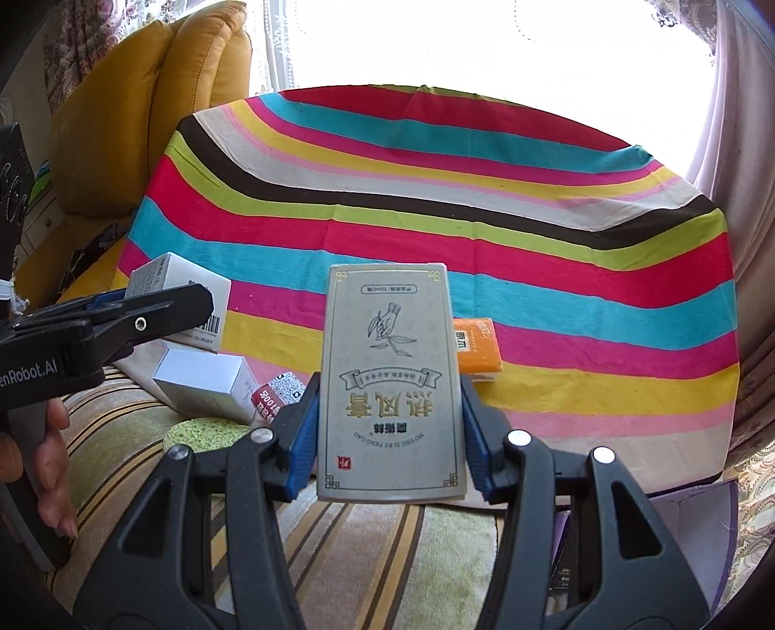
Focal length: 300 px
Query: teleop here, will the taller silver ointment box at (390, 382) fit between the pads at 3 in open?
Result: Yes
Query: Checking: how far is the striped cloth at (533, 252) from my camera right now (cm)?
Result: Roughly 35.0 cm from the viewpoint.
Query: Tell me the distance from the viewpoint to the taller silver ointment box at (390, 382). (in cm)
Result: Roughly 10.2 cm.
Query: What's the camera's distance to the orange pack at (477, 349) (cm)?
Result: About 22.3 cm from the camera.
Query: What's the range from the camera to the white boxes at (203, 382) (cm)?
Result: About 18.3 cm.
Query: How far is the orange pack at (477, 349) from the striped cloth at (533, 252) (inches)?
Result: Roughly 7.8 in in a straight line.
